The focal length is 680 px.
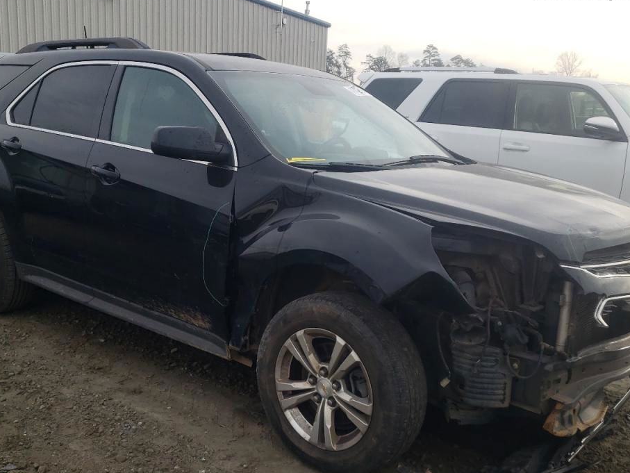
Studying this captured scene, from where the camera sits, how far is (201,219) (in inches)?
135

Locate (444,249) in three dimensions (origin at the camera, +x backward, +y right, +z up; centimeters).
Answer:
(-285, 55, -6)

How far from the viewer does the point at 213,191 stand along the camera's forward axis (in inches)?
135

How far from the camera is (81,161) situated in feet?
13.3

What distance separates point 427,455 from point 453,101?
5.22m

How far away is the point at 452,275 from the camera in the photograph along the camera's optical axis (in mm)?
2884

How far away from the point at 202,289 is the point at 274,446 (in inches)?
34.1

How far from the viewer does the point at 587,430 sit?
9.97 ft

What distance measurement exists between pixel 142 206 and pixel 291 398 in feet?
4.44

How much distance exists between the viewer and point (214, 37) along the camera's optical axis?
24269 millimetres

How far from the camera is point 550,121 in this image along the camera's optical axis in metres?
7.12

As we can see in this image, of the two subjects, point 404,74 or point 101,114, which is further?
point 404,74

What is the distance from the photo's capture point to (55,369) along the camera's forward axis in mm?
4116

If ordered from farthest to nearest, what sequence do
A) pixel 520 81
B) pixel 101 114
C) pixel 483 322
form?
pixel 520 81 → pixel 101 114 → pixel 483 322

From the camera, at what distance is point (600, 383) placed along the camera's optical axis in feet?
9.24

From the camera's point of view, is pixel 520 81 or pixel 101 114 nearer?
pixel 101 114

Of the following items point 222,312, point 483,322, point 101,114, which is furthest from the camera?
point 101,114

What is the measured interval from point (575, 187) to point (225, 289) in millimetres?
1947

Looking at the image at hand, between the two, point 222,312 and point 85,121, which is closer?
point 222,312

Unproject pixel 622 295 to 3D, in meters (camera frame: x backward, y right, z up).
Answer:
(-2.83, 1.28, -0.25)

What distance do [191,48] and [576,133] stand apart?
19.6 metres

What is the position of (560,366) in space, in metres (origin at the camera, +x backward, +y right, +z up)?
(-2.68, 0.98, -0.52)

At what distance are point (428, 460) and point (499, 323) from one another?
928 millimetres
